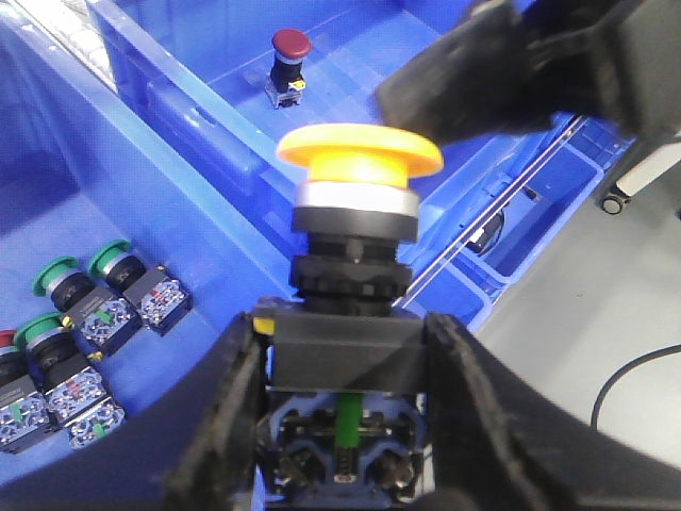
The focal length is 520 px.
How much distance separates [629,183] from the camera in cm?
156.3

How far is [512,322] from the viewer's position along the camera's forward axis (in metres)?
1.373

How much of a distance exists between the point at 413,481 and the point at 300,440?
0.026 m

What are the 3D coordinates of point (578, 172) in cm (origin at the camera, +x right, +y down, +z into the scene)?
(55.5, -13.8, 123.1)

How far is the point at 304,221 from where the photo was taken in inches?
4.69

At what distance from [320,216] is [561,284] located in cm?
148.1

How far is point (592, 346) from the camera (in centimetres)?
135.5

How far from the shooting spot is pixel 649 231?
5.244 ft

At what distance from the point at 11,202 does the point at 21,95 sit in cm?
10.1

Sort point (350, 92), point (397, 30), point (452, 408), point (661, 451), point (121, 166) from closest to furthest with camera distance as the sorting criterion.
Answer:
point (452, 408)
point (121, 166)
point (350, 92)
point (397, 30)
point (661, 451)

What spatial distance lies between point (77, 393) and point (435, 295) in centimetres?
77.7

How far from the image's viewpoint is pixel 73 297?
39.1cm

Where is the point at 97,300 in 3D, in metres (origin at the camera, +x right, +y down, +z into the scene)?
(-0.181, 0.051, 0.390)

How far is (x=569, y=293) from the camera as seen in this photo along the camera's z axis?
144.2 cm

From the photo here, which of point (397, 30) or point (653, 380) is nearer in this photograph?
point (397, 30)

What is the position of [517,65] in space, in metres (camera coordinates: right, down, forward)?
(0.058, -0.055, 0.173)

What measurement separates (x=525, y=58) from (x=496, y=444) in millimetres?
136

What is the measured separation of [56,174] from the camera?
474 millimetres

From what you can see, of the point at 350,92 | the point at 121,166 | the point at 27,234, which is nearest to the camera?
the point at 121,166

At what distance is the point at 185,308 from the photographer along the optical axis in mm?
416

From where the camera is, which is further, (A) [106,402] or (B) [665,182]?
(B) [665,182]

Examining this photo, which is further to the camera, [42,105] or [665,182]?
[665,182]
